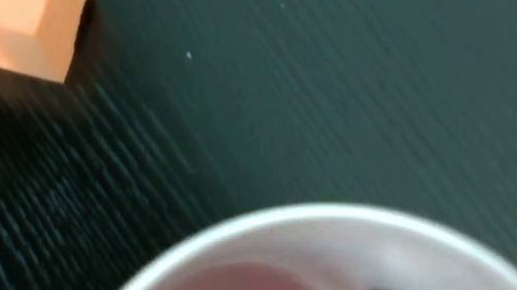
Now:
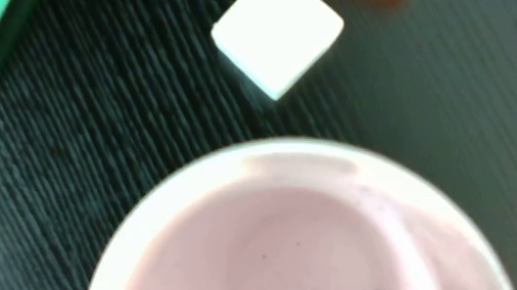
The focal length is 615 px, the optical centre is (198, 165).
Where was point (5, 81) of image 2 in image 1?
out of view
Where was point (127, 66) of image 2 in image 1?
out of view
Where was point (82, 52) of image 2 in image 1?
out of view
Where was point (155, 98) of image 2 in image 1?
out of view
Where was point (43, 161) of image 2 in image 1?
out of view
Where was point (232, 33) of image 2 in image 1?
out of view
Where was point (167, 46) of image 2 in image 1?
out of view
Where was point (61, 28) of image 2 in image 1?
out of view
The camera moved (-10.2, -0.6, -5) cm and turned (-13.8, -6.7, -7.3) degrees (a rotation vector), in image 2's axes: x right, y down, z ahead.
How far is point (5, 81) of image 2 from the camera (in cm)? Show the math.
Match in image 1: out of view, so can't triangulate
Estimated depth ~ 26.1 cm
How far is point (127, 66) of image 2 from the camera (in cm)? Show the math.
Match in image 1: out of view, so can't triangulate
Estimated depth ~ 25.6 cm
